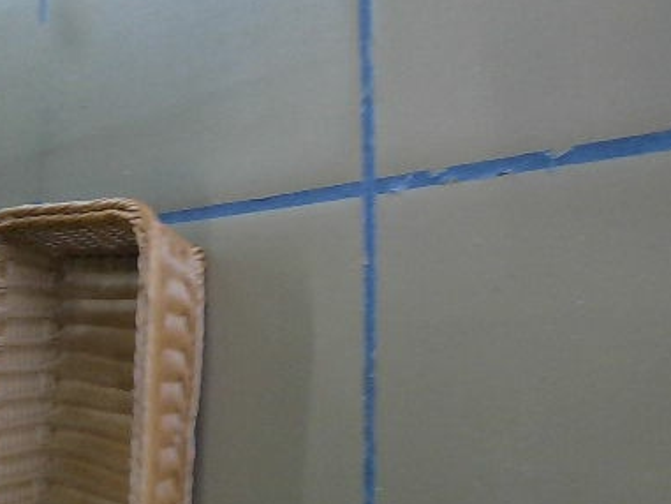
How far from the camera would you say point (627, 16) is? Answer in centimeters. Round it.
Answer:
40 centimeters.
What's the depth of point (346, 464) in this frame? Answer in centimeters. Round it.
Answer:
51 centimeters.
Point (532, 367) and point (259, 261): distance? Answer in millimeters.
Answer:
222 millimeters.
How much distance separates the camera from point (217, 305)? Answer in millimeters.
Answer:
598 millimeters.
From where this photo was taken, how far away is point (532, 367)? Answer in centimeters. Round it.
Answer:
43 centimeters.
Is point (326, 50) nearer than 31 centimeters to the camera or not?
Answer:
No.
